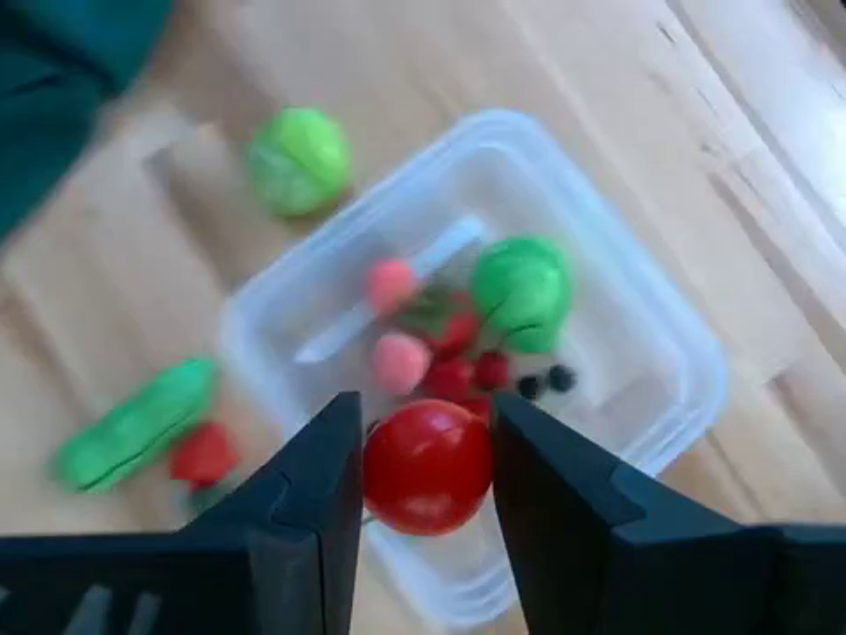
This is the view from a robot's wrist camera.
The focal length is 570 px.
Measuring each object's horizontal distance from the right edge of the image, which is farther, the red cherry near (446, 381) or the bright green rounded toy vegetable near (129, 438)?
the bright green rounded toy vegetable
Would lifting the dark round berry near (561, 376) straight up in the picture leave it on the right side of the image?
yes
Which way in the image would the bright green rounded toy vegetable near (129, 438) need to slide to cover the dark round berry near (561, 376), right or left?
right
